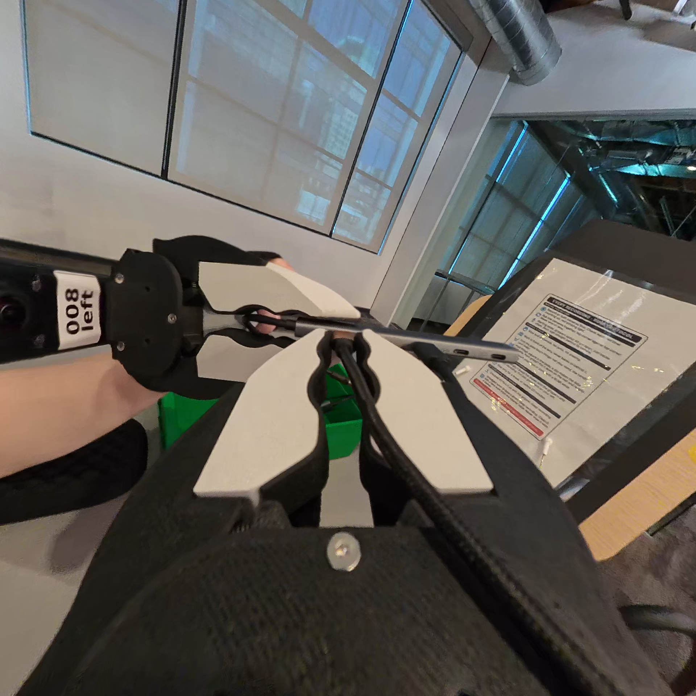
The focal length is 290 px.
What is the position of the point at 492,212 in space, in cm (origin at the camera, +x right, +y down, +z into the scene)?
(210.3, -197.1, 425.0)

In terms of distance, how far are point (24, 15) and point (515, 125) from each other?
4427 millimetres

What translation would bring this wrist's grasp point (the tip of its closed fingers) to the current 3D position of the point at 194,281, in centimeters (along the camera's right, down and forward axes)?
(-8.6, -3.1, 2.0)

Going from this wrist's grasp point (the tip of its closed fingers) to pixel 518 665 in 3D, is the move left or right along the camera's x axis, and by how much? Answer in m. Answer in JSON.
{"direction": "right", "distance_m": 0.024}

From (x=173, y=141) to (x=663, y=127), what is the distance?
4025 mm

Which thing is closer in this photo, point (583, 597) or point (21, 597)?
point (583, 597)

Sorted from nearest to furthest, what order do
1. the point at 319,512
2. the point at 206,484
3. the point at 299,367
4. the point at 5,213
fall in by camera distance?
the point at 206,484 < the point at 299,367 < the point at 319,512 < the point at 5,213

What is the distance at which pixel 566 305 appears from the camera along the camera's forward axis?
0.419 metres

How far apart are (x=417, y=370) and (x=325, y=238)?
3257 mm

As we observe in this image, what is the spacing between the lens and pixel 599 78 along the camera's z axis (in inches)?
88.00

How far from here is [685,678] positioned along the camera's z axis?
45.68 inches

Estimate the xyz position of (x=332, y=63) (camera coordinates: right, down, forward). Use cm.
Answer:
(-13.1, -235.2, 241.9)

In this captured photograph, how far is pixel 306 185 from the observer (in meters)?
2.811

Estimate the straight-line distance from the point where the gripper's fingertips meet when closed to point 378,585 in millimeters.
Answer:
109

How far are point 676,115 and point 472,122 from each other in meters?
1.532

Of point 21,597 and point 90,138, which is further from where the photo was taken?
point 90,138

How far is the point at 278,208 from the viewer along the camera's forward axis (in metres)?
2.792

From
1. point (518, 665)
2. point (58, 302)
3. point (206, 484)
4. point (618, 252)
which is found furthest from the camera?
point (618, 252)

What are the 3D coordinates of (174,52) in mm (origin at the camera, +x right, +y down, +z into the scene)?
(-1164, -1980, 1956)

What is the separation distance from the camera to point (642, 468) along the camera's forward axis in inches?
12.66

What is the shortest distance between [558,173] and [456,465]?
19.800 ft

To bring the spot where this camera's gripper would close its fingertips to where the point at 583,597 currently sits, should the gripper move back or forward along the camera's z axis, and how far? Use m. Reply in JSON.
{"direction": "back", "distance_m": 0.097}

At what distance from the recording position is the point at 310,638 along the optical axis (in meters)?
0.041

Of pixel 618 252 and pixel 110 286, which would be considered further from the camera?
pixel 618 252

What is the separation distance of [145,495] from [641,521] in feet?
1.502

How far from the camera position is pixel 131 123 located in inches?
79.61

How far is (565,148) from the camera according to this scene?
3874mm
